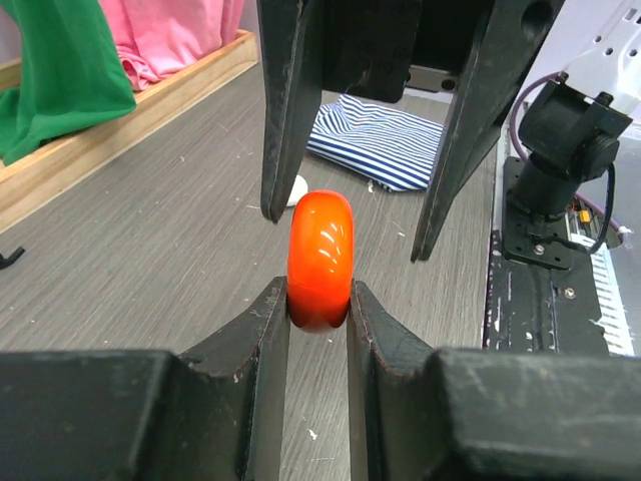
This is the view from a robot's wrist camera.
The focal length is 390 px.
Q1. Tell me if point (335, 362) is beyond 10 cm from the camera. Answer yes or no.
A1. Yes

